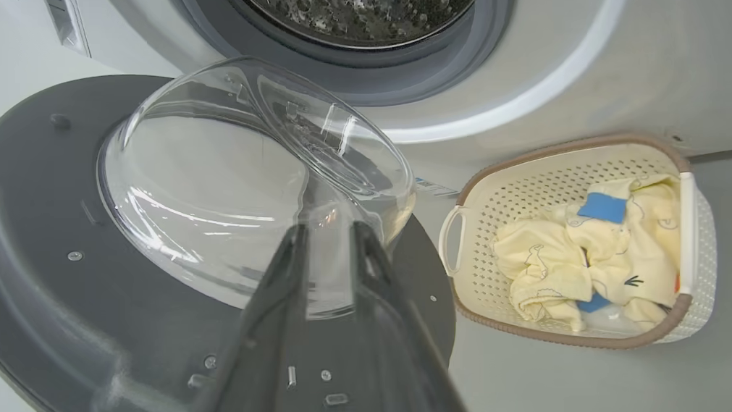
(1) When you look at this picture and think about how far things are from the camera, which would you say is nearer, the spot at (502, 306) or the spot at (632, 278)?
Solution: spot at (632, 278)
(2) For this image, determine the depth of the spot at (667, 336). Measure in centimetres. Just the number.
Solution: 34.6
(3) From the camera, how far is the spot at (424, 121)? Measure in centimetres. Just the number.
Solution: 50.4
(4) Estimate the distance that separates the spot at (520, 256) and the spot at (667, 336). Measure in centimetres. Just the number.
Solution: 21.3
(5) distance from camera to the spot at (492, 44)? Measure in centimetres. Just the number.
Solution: 33.1
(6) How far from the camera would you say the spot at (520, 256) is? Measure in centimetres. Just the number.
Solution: 54.9
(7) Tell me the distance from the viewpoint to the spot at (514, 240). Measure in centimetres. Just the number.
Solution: 54.0
